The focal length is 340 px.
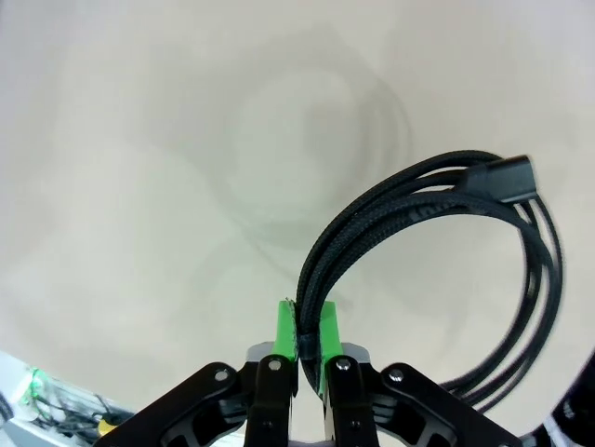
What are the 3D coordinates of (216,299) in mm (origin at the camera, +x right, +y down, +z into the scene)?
(-73, 56, 285)

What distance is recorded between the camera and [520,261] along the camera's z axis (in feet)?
0.842

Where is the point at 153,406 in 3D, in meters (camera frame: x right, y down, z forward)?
(-0.043, 0.050, 0.084)

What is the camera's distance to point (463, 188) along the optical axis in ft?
0.398

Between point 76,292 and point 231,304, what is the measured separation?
172 millimetres

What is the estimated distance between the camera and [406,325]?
0.287 meters

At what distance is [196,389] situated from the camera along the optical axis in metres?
0.092

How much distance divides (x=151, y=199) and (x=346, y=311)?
7.35 inches

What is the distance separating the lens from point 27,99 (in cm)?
21.9

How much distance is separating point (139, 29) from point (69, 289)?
0.854 feet

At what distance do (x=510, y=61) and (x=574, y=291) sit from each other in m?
0.240

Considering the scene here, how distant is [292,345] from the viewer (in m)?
0.117

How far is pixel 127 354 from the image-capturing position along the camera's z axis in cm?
32.2

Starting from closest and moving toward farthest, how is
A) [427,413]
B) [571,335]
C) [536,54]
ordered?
[427,413], [536,54], [571,335]

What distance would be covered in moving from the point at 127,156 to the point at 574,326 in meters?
0.482

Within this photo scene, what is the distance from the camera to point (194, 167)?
0.241 m

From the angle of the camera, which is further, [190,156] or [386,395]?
[190,156]

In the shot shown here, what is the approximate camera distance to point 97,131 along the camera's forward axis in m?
0.231

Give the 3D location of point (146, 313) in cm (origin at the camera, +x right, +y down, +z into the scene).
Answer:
(-14.7, 7.6, 29.7)

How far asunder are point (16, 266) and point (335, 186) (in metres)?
0.362

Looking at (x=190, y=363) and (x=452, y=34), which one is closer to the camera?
(x=452, y=34)

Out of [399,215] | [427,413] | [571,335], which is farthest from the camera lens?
[571,335]
